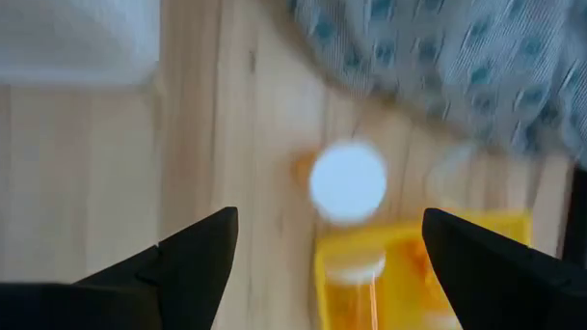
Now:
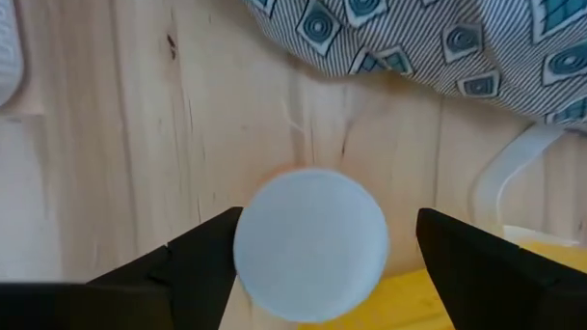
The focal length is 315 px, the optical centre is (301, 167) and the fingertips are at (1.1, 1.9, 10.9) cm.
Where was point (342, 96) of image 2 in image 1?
[354, 108]
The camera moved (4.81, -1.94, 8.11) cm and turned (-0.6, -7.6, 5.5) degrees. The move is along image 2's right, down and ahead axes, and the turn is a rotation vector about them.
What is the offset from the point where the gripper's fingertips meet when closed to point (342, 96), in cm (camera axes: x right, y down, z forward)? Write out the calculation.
In image 1: (354, 108)
Lens distortion: small
Corrected for the turn = (354, 108) rotated by (0.6, 7.6, -5.5) degrees = (392, 96)
Disparity in x = 392 - 342 = 50 px
Pixels from centre = 392 - 301 = 91 px
Depth = (focal length · move right - pixels from centre · move ahead) / disparity = (315 · 4.81 - 91 · 8.11) / 50 = (1515.15 - 738.01) / 50 = 777.14 / 50 = 15.5 cm
Right of the camera = (x - centre x) · depth / focal length = (342 - 301) · 15.5 / 315 = 2.0 cm
Down from the camera = (y - centre y) · depth / focal length = (96 - 167) · 15.5 / 315 = -3.5 cm
Offset = (right, down, depth) - fingertips = (2.0, -3.5, 15.5) - (1.1, 1.9, 10.9) = (0.9, -5.4, 4.6) cm
Would closing now pinch that exact spot? no
